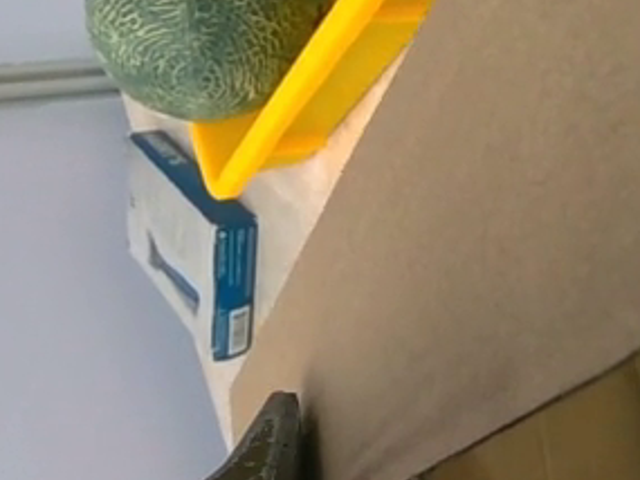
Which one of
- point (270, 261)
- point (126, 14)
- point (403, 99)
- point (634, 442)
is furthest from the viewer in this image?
point (270, 261)

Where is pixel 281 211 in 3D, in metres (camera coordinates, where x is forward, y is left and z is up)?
(0.588, 0.025, 0.018)

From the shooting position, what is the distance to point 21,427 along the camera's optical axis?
75.5 cm

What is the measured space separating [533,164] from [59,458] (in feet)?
2.43

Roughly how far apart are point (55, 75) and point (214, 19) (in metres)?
0.48

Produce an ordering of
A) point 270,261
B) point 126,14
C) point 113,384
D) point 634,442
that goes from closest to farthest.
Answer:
point 634,442 → point 126,14 → point 270,261 → point 113,384

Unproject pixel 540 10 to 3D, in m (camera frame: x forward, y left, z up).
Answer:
(0.089, -0.022, 0.023)

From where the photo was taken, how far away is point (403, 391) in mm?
104

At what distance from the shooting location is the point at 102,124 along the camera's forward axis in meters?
0.89

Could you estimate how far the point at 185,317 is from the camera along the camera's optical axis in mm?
691

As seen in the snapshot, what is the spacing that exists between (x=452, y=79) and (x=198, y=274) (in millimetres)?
554

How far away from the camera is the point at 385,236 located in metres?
0.12

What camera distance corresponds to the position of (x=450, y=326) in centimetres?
9.7

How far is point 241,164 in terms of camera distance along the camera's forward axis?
482 millimetres

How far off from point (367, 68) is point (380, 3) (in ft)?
0.26

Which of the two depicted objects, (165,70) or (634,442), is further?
(165,70)

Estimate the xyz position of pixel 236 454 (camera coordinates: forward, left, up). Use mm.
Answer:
(110, 10, -27)

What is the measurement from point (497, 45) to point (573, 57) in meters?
0.02

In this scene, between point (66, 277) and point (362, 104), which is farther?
point (66, 277)

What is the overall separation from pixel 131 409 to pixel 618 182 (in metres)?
0.77

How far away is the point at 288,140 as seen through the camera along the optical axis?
0.48 m

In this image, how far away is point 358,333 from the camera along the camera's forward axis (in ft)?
0.40

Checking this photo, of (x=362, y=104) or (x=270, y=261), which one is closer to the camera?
(x=362, y=104)
